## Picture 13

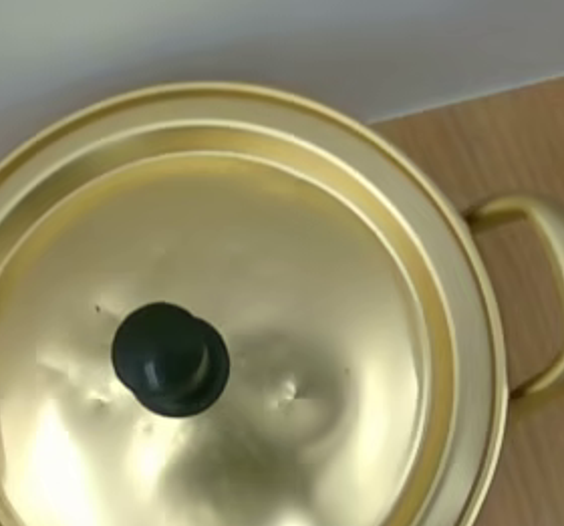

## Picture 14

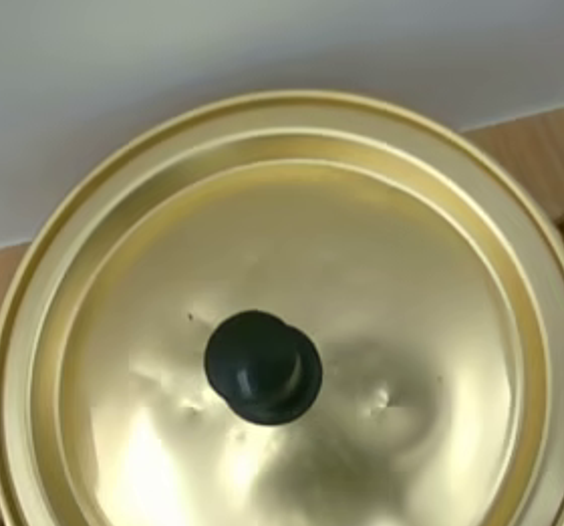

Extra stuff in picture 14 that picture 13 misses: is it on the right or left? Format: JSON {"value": "left"}
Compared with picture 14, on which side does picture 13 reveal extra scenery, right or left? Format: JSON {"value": "right"}
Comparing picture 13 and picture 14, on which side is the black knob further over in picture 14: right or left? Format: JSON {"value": "right"}
